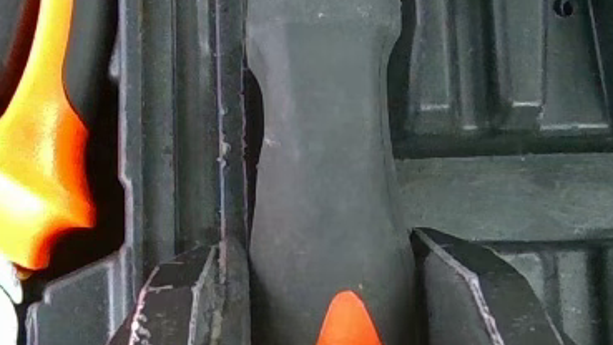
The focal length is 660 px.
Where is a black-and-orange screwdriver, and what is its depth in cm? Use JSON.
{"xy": [326, 329], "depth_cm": 7.9}
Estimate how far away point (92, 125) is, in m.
0.112
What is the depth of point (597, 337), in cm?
12.0
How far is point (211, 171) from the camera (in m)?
0.105
